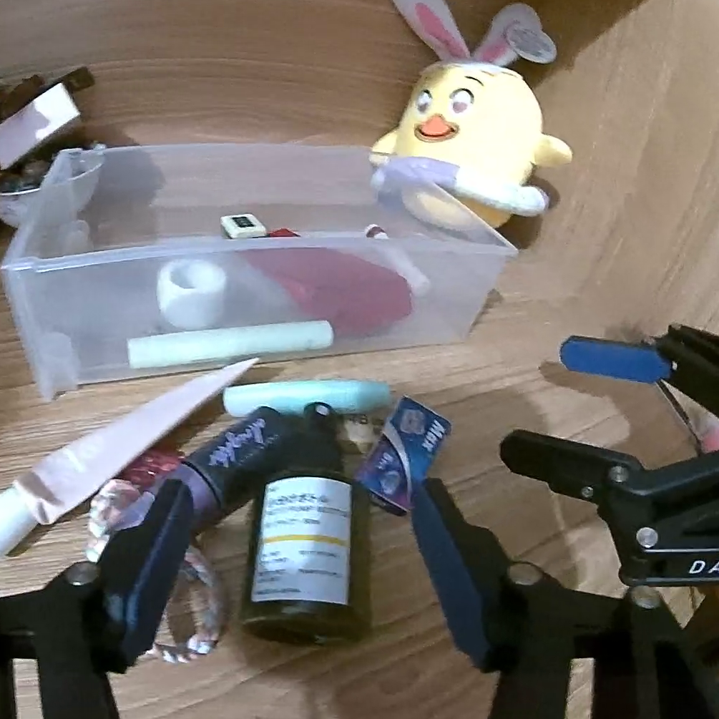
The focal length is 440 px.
Prompt: Measure the width of the white tape roll from the image. Report lengths in meters.
Response: roughly 0.030 metres

Prompt: Which has the larger depth value, the white tape roll or the dark bottle?
Response: The white tape roll is farther.

Prompt: Work out how far the small box at x=401, y=457 is from the camera's viewpoint. Report lengths in meters.
Response: 0.185 metres, roughly.

